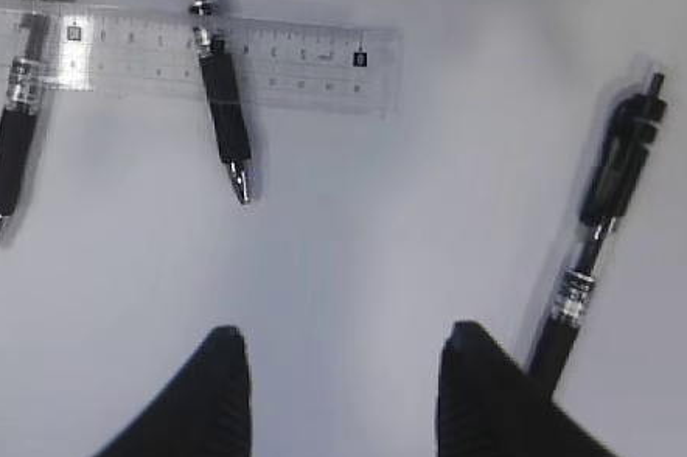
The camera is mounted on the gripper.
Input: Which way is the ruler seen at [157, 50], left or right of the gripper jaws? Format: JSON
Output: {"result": "left"}
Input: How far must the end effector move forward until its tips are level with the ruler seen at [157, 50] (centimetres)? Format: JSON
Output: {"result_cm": 16.8}
